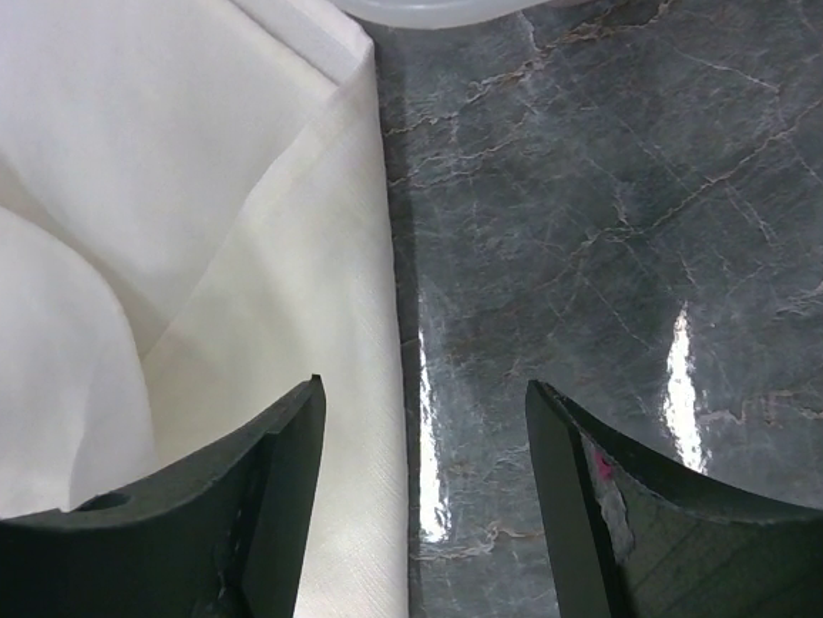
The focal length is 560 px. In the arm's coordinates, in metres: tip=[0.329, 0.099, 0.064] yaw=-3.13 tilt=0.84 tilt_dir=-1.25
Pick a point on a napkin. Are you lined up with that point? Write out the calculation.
Napkin: pixel (192, 188)
Spot straight below the gripper: (471, 365)
Offset right in the image ≈ -0.114 m
Offset up in the image ≈ 0.067 m
Image right, in the arm's axes = (cos(yaw), sin(yaw)) = (cos(-3.13), sin(-3.13)) = (-1.000, -0.012)
Image up, in the arm's axes = (-sin(yaw), cos(yaw)) = (0.012, -1.000)
Move = offset right × image right + offset up × image up = -0.114 × (-1.000, -0.012) + 0.067 × (0.012, -1.000) = (0.115, -0.066) m
Goal = tip + move = (0.329, 0.099) + (0.115, -0.066) = (0.444, 0.033) m
Length of the move = √(0.115² + (-0.066)²) = 0.133 m
Lined up (within 0.02 m)? 0.133 ≥ 0.02, so no
